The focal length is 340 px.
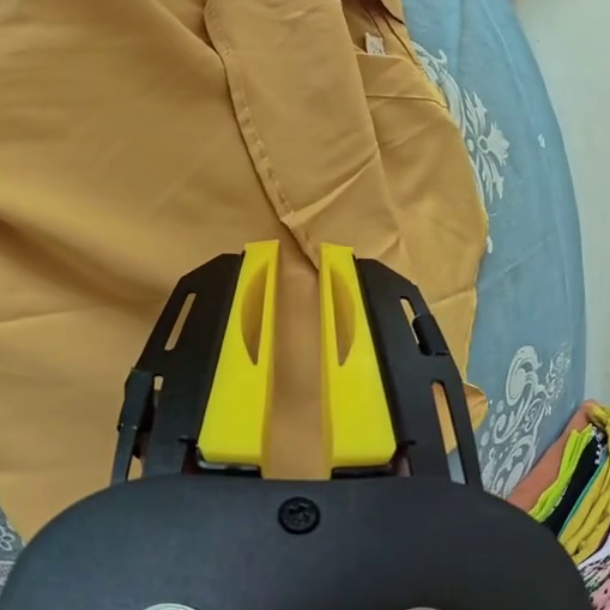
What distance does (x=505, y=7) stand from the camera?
0.525 meters

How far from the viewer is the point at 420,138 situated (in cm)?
30.0

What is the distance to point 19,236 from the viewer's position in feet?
0.499

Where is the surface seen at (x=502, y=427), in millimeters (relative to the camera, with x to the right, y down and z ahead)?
(314, 204, 475)

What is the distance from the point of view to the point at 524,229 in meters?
0.489

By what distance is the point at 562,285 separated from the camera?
586 mm

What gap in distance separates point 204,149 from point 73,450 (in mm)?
217

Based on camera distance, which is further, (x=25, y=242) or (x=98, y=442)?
(x=98, y=442)

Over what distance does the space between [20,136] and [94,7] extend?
10.4 centimetres

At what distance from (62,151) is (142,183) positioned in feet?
0.188

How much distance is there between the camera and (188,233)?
0.688 feet

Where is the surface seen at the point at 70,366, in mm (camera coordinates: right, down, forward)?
(-141, 41, 175)

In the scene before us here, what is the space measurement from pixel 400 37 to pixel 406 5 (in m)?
0.111

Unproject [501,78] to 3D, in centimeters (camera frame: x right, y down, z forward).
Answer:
(37.2, -40.7, 47.1)

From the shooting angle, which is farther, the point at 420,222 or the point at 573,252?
the point at 573,252

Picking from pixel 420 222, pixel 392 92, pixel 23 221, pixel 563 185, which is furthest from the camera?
pixel 563 185

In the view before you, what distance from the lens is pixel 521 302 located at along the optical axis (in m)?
0.487

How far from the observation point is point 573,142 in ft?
1.977

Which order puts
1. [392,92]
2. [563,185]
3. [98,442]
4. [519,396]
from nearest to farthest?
[98,442] < [392,92] < [519,396] < [563,185]

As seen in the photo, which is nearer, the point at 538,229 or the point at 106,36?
the point at 106,36

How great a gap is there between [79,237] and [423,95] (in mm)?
334

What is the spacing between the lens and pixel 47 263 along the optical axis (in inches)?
6.50

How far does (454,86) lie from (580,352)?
716 millimetres
